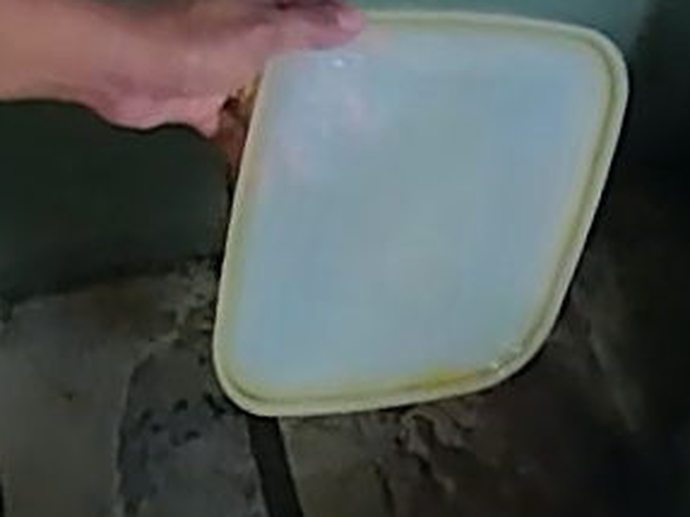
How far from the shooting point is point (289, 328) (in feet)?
2.221

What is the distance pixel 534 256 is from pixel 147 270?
2.453ft

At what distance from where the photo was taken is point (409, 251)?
69.6cm

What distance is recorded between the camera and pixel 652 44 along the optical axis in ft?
4.096

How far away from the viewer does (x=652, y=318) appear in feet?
4.488

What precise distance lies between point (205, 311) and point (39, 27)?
888mm

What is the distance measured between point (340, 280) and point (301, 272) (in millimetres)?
23

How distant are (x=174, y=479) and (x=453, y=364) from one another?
68.4cm

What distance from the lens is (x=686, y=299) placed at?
1349 mm

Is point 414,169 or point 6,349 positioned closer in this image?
point 414,169

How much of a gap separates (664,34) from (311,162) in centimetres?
68.0

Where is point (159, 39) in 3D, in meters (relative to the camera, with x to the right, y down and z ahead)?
(-0.077, -0.091, 0.549)

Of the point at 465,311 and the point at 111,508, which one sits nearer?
the point at 465,311

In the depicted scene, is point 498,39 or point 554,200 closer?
point 498,39

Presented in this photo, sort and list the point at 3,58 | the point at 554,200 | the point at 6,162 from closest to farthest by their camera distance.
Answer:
the point at 3,58, the point at 554,200, the point at 6,162

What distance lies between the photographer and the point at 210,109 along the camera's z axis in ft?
2.053

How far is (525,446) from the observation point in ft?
4.728

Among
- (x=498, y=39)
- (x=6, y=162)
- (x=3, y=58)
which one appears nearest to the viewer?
(x=3, y=58)

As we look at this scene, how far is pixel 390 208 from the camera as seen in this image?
0.681 m

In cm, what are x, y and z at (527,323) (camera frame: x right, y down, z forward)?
(10.0, 3.5, 75.2)

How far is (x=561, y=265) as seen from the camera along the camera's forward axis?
2.456 ft

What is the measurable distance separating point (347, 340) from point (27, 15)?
0.257m

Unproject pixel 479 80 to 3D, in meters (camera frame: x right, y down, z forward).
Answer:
(0.066, -0.087, 0.663)
